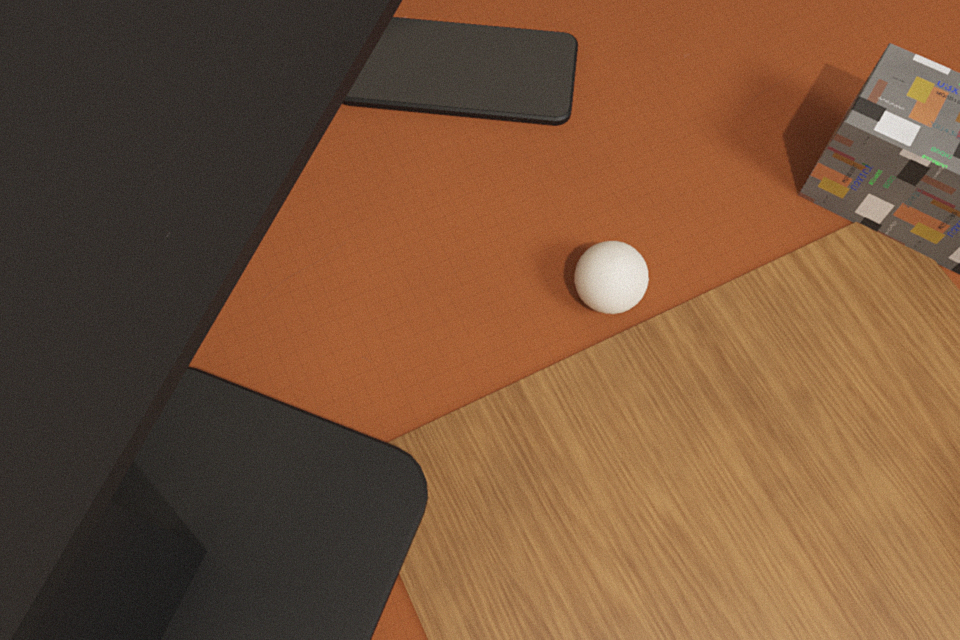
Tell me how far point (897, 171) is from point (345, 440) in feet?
1.07

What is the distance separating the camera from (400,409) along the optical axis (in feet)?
1.45

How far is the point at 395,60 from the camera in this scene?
0.53 meters

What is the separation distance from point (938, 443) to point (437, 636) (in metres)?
0.28

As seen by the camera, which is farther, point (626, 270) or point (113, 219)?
point (626, 270)

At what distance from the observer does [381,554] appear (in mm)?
397

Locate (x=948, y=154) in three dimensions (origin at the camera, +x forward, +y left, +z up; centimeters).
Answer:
(42.1, -24.3, 8.6)

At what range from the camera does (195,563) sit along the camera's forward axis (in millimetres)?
389

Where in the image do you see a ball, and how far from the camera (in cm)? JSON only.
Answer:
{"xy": [611, 277], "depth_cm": 43.1}

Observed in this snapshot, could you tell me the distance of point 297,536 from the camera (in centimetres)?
40.1

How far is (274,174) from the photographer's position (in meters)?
0.31

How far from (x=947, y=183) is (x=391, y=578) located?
1.146ft

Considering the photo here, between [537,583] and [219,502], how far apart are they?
0.16 m

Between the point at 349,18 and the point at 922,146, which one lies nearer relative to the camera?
the point at 349,18

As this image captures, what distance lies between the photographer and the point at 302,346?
0.46 metres

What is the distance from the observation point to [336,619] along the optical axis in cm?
38.5

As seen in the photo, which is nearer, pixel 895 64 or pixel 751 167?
pixel 895 64

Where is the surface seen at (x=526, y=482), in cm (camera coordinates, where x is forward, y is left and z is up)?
(42.1, -2.4, -8.4)
